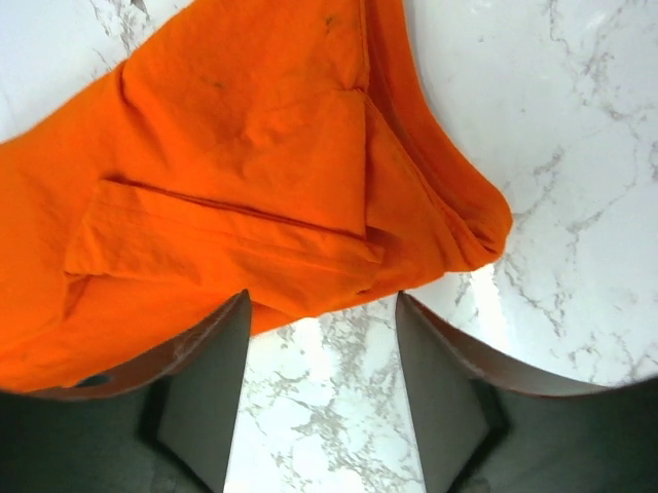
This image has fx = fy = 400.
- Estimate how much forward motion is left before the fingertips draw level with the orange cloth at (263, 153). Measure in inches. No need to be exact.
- About 3 inches, forward only.
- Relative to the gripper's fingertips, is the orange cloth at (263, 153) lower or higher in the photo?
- The orange cloth at (263, 153) is higher in the photo.
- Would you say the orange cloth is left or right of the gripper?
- Confirmed: left.
